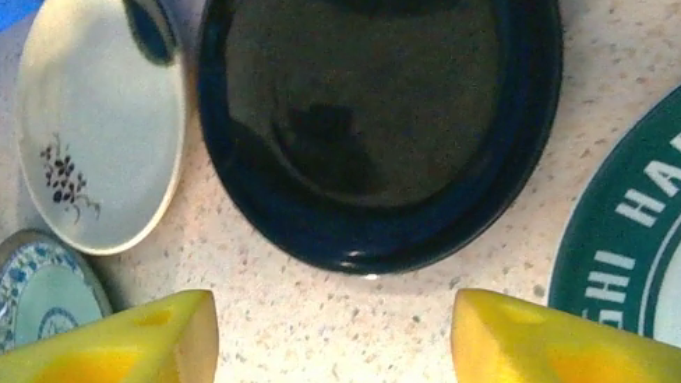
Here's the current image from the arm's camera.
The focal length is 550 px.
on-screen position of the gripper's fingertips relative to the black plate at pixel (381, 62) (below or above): Below.
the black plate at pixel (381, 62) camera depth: 202 millimetres.
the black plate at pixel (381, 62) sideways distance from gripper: Right by 19 millimetres.
